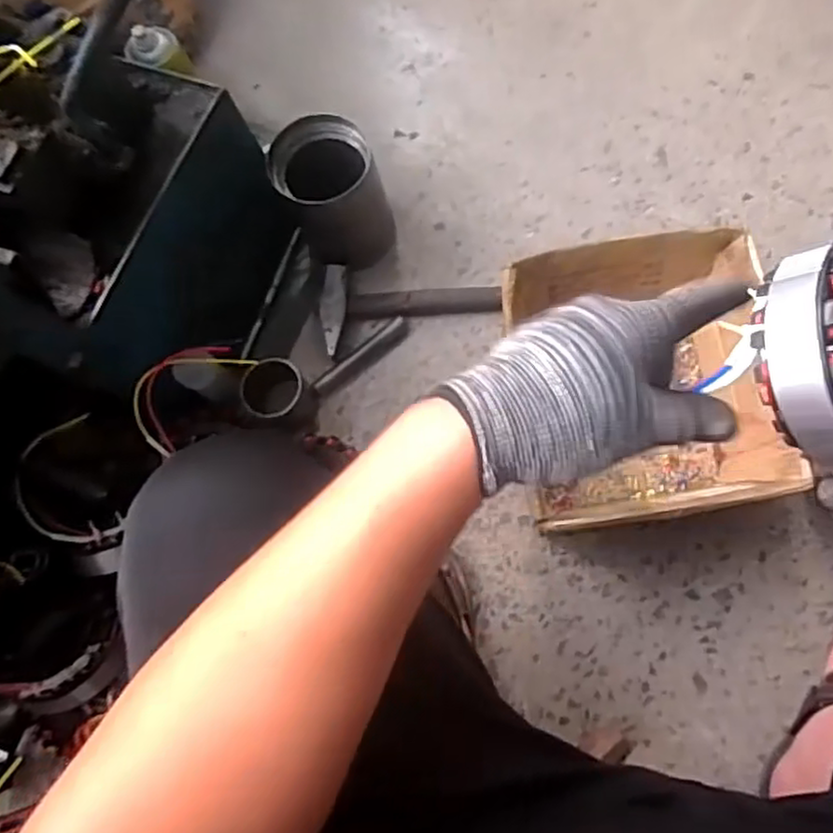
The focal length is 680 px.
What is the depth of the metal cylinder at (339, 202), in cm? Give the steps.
Edges: (295, 120), (379, 262)
Real size ≈ 21.0 cm
Apparent size = √((379 - 295)² + (262 - 120)²) = 165 px
Depth = focal length · real size / apparent size = 680 · 21.0 / 165 = 86.5 cm
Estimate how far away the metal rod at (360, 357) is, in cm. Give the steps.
Edges: (316, 393), (407, 321)
Real size ≈ 15.3 cm
Apparent size = √((407 - 316)² + (393 - 321)²) = 116 px
Depth = focal length · real size / apparent size = 680 · 15.3 / 116 = 89.7 cm
